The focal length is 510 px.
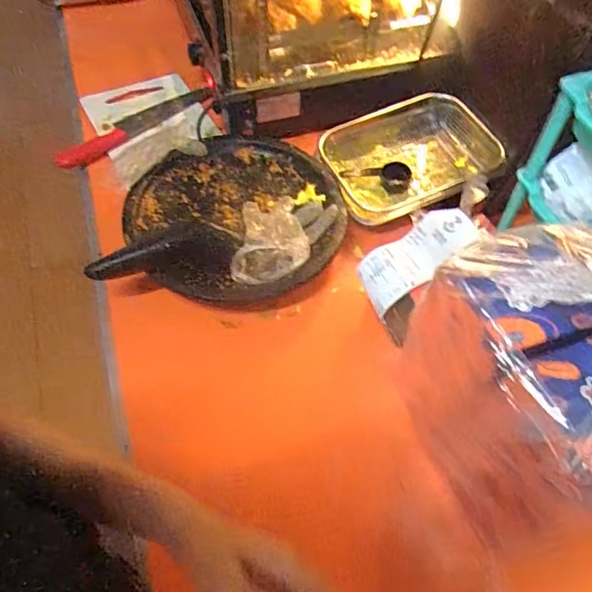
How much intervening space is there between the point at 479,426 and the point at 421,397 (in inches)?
4.10

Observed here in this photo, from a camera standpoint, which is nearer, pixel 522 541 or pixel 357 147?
pixel 522 541

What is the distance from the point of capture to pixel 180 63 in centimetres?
129.5

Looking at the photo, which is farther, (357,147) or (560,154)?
(357,147)

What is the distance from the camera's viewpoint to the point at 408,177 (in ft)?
3.008

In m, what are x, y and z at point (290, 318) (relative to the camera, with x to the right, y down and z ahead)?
(-0.008, 0.034, 0.779)

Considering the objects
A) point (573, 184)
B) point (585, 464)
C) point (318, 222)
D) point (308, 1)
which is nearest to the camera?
point (585, 464)

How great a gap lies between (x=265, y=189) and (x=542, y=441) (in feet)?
2.016

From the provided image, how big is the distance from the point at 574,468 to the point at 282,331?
45.4cm

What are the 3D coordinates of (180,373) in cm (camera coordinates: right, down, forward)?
(-16.6, 11.2, 73.8)

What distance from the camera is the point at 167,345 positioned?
29.09 inches

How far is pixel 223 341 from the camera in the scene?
0.755 metres

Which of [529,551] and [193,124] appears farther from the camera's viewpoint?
[193,124]

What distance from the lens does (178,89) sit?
1048 millimetres

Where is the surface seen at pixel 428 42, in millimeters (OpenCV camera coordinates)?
(241, -460, 912)

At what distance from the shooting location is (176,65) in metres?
1.316

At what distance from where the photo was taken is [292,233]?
2.513 ft

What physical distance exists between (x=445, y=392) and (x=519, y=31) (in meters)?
0.695

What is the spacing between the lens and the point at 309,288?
0.789 metres

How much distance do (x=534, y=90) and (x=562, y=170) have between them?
15.92 inches

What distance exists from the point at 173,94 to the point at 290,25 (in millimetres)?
301

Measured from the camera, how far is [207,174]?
34.96 inches

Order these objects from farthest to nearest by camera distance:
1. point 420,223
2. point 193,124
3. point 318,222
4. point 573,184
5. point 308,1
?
1. point 193,124
2. point 308,1
3. point 318,222
4. point 420,223
5. point 573,184
